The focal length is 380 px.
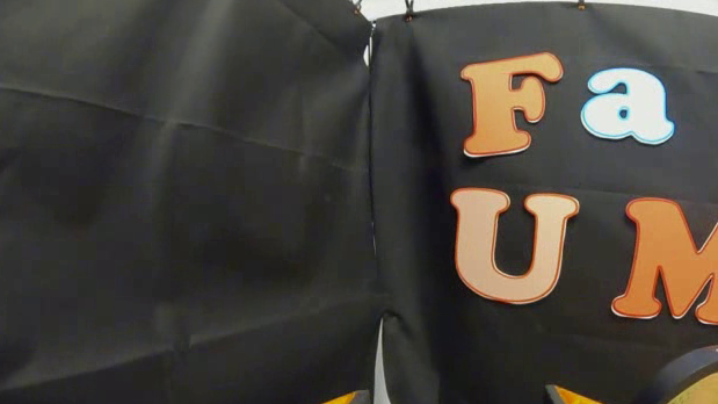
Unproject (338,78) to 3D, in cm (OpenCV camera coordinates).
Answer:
(-7.2, -38.8, 98.5)

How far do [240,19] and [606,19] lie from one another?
0.956 metres

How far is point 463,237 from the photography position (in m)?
0.945

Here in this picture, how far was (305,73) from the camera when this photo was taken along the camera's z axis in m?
0.859

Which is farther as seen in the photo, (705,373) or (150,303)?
(150,303)

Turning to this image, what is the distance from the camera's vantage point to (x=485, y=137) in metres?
0.929

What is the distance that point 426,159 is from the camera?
3.476ft

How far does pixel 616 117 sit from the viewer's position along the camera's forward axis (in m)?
0.737

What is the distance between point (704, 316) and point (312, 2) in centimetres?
131.6

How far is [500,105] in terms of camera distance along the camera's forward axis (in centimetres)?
91.5

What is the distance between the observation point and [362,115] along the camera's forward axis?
1.098m

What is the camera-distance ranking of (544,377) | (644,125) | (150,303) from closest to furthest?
(150,303) → (644,125) → (544,377)

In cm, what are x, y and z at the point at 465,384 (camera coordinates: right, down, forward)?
(29.3, 61.5, 94.0)

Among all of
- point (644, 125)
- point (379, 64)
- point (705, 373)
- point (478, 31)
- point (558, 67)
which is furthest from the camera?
point (379, 64)

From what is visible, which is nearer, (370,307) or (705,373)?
(705,373)

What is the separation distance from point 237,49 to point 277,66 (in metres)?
0.127

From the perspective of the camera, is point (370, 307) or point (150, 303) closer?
point (150, 303)

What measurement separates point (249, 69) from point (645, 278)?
1.001m

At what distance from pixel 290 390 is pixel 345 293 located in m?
0.318

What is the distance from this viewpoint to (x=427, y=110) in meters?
1.065

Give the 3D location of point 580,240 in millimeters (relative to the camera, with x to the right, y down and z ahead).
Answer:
(513, 97, 749)

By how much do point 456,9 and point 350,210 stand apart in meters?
0.801

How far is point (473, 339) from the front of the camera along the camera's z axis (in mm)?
918
